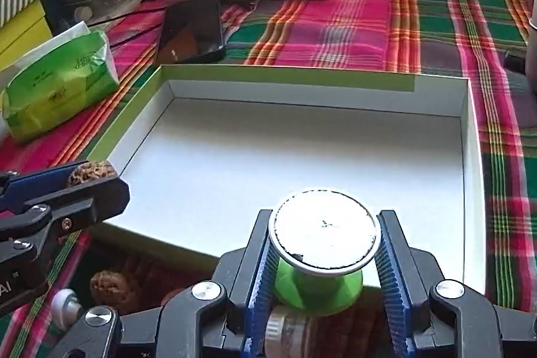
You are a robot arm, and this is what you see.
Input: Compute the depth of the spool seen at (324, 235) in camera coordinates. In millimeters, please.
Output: 102 mm
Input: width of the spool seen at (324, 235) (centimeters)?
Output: 2.9 cm
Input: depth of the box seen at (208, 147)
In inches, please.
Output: 9.9 in
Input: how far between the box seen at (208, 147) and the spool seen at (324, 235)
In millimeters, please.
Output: 170 mm
